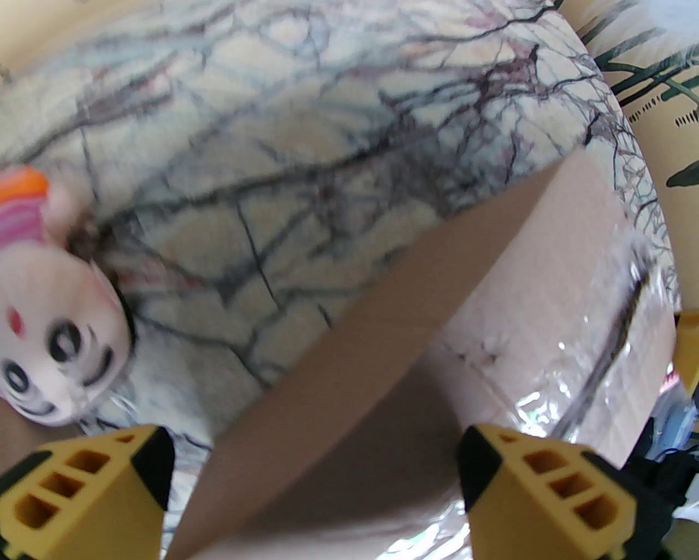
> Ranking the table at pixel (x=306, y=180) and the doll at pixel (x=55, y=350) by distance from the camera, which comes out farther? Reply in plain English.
Probably the table.
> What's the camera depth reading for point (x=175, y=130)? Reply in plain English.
I'd estimate 24.7 centimetres.
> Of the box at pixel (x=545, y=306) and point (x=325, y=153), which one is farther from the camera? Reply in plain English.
I'd go with point (x=325, y=153).
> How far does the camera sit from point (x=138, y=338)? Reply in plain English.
23.1 centimetres, roughly.
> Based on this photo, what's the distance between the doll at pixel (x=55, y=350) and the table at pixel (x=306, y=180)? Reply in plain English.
Close to 20.0 centimetres.
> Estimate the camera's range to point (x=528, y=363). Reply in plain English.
It's 9.9 centimetres away.
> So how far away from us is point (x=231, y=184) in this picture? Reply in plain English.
Point (x=231, y=184) sits about 25.1 centimetres away.
